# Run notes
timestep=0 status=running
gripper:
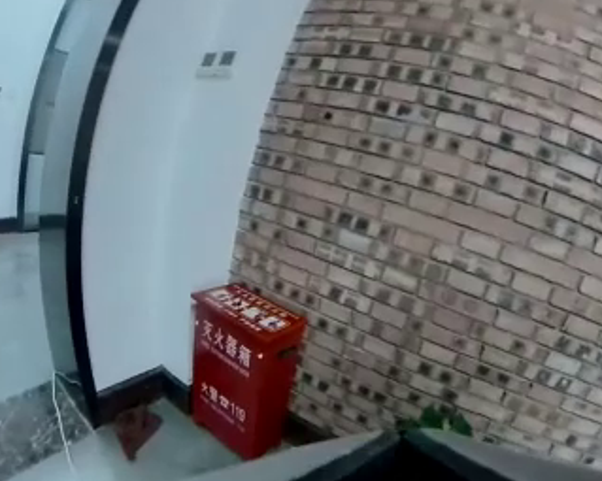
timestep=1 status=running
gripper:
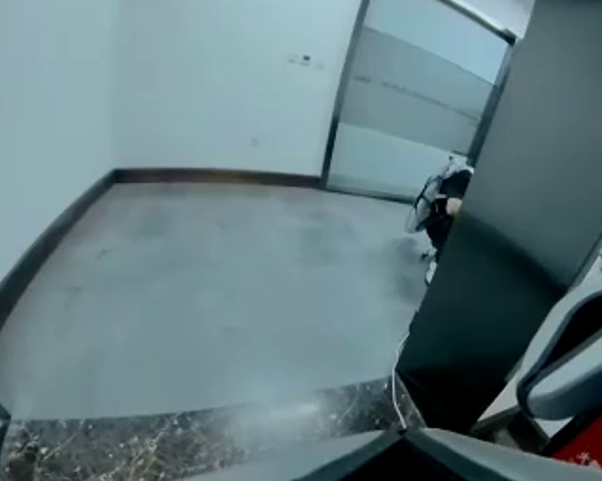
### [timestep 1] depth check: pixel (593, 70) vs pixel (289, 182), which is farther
pixel (289, 182)

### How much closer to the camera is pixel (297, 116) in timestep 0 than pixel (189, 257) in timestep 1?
886 millimetres

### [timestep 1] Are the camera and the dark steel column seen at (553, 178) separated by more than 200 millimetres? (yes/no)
yes

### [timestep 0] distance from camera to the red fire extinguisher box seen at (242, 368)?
approximately 868 millimetres

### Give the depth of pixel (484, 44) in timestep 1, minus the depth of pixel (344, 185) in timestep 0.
2010 millimetres

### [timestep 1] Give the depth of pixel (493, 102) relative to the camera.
approximately 3265 millimetres

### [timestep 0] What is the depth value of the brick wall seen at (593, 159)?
approximately 494 millimetres

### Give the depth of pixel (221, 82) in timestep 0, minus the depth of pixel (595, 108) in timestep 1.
573 millimetres

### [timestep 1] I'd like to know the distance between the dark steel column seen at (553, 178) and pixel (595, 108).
approximately 187 millimetres

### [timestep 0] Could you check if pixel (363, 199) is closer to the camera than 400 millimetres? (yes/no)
no

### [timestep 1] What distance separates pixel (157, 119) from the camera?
approximately 2848 millimetres

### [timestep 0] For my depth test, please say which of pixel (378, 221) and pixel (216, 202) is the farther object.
pixel (216, 202)

